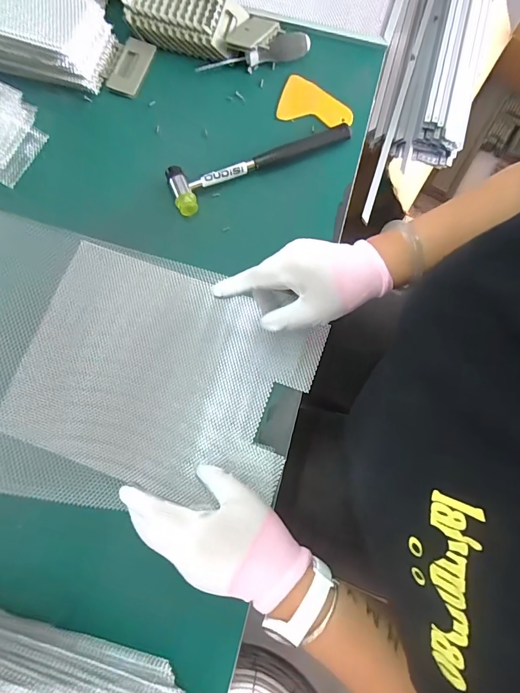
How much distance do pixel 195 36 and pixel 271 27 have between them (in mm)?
106

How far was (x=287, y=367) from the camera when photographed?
46.8 centimetres

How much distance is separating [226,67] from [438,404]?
0.54m

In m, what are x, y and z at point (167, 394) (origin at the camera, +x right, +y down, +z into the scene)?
(-0.104, 0.054, 0.451)

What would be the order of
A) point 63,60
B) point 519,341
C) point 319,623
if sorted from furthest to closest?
point 63,60, point 319,623, point 519,341

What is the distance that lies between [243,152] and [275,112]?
69 mm

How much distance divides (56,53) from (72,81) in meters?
0.04

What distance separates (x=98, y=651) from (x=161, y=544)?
6.71 inches

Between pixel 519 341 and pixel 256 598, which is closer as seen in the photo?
pixel 519 341

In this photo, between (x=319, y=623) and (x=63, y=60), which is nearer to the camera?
(x=319, y=623)

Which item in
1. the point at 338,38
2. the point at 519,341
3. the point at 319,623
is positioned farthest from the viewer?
the point at 338,38

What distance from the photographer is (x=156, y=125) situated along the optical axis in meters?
0.54

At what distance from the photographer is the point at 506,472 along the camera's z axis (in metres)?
0.21

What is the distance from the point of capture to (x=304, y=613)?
321mm

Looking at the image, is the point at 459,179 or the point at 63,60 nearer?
the point at 63,60

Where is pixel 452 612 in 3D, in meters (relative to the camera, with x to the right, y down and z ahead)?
(0.107, 0.147, 0.222)

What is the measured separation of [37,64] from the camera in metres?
0.52

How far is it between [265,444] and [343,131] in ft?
1.35

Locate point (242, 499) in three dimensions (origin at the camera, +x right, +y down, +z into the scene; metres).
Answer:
(-0.016, 0.133, 0.351)

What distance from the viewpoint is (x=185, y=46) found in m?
0.55

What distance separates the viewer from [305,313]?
0.39 m

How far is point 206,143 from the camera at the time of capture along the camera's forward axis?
0.55 metres

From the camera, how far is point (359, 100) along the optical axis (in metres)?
0.56
